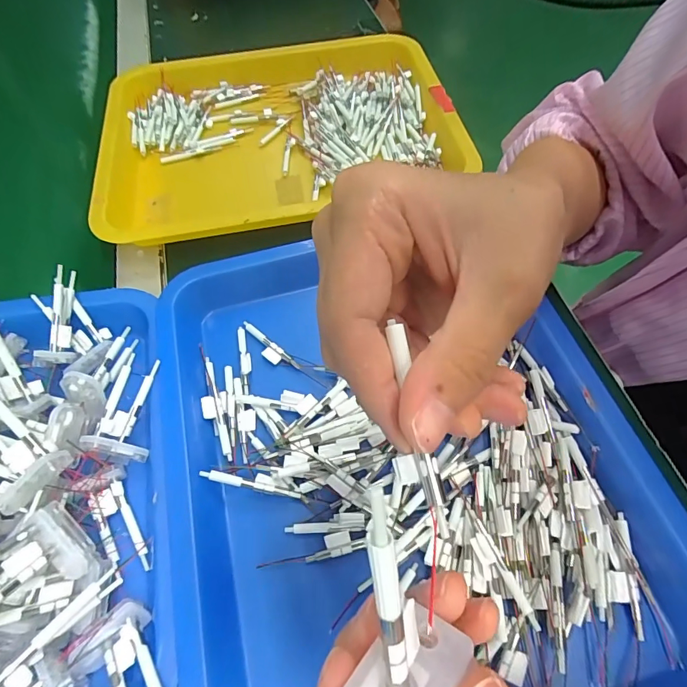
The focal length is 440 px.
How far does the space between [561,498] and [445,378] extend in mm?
189

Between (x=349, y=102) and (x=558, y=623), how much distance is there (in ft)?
1.494

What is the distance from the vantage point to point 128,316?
0.312 m

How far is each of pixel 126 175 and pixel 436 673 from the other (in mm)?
449

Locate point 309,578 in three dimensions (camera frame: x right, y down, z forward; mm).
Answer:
(-19, 131, 244)

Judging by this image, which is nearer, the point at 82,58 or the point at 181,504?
the point at 181,504

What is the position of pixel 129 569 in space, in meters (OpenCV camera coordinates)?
(-0.120, 0.127, 0.245)

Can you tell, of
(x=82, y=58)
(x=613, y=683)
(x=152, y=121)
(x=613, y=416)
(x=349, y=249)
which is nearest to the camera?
(x=349, y=249)

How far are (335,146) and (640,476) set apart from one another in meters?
0.362

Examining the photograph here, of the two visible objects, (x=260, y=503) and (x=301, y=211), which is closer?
(x=260, y=503)

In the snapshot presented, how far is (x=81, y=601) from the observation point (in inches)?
7.99

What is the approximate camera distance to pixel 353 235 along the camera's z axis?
119 millimetres

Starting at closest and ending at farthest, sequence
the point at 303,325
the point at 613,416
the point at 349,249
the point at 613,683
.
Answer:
1. the point at 349,249
2. the point at 613,683
3. the point at 613,416
4. the point at 303,325

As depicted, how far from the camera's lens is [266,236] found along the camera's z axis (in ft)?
1.280

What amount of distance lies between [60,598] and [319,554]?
0.129 m

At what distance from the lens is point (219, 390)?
11.79 inches

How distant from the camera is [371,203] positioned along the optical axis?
0.119 meters

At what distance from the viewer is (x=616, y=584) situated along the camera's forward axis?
0.231 m

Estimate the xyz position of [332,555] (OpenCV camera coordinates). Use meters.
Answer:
(-0.006, 0.120, 0.246)

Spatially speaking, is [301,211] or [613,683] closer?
[613,683]

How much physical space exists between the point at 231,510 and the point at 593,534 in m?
0.204

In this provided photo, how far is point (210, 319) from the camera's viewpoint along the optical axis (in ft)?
1.090

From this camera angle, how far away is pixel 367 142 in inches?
16.83
